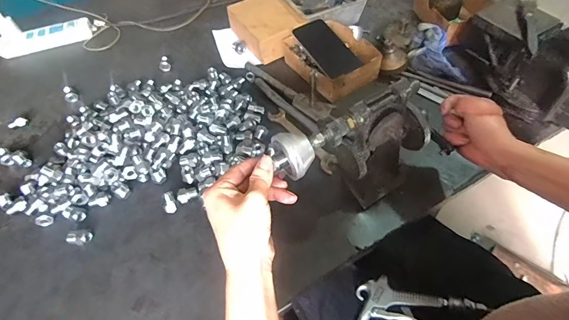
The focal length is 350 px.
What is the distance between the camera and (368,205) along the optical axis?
52.4 centimetres

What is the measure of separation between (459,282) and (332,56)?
1.554 feet

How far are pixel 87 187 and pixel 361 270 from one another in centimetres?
47.8

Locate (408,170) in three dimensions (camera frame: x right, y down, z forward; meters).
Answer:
(0.195, 0.014, 0.549)

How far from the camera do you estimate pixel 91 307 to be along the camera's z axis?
0.455 m

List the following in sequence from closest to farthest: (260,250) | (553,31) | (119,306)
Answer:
(260,250), (119,306), (553,31)

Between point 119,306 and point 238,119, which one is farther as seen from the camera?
point 238,119

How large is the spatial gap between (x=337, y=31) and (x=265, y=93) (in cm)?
20.9

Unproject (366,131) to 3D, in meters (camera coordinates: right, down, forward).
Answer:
(0.103, -0.036, 0.433)

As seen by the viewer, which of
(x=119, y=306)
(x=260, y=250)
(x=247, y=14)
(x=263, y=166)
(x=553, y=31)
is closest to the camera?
(x=260, y=250)

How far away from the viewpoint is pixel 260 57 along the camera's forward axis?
73.5 cm

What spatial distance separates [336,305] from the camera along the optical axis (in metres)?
0.570

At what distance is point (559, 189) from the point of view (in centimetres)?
41.3

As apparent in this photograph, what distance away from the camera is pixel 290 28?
71.0 centimetres

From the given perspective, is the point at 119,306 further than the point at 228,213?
Yes

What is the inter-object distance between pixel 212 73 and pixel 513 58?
1.824 ft

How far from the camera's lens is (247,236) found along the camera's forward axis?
13.01 inches

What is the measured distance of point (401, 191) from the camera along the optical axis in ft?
1.745

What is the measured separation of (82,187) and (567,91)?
793 mm

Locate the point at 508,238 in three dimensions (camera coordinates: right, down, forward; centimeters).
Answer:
(68.7, 23.8, 108.8)

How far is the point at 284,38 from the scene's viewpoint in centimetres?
70.3

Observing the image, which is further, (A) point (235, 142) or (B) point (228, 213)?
(A) point (235, 142)

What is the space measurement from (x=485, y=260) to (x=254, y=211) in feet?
1.512
